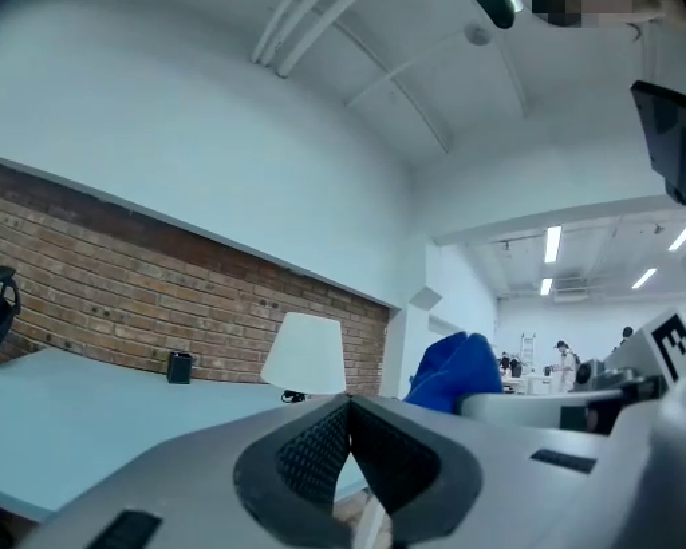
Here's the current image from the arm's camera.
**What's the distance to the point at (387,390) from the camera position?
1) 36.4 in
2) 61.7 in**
2

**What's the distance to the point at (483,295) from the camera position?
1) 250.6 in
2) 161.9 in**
2

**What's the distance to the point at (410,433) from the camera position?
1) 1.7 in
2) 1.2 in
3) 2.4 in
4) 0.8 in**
3

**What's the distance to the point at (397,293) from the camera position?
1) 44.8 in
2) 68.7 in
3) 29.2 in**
2

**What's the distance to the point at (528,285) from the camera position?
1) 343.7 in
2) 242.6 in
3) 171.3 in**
3

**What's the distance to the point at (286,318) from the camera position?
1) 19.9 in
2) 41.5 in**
1

